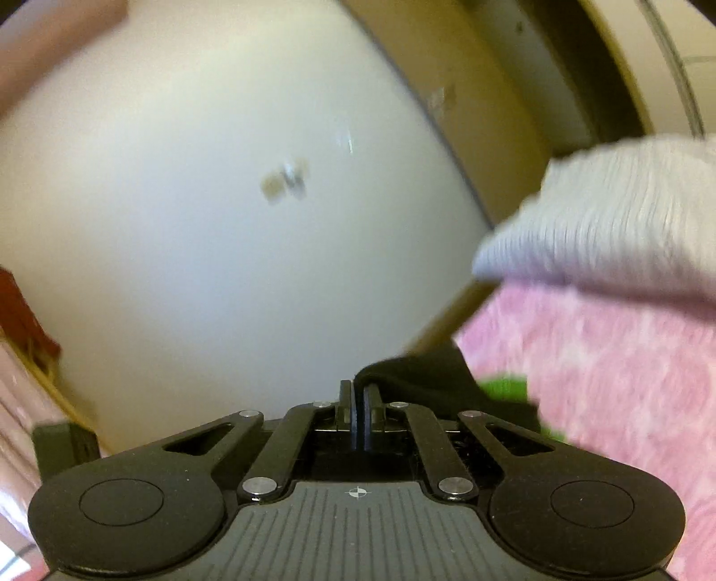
### Please report the distance between the lens and the spot at pixel (72, 393). Measure in cm. A rough figure will do.
103 centimetres.

### Along the viewing direction, how far away is the spot at pixel (174, 85)? Measure in cm. A rough figure will do.
96 centimetres.

### Distance from camera: which is greater, the spot at pixel (198, 319) or the spot at pixel (492, 139)?
The spot at pixel (492, 139).

### How far are the spot at pixel (492, 139) and the spot at pixel (72, 393) from each other? Measure in cm. A rough figure will do.
236 centimetres.

### Estimate the camera's range to the spot at pixel (110, 437). Measure in cm. A rough figure will do.
113 centimetres.

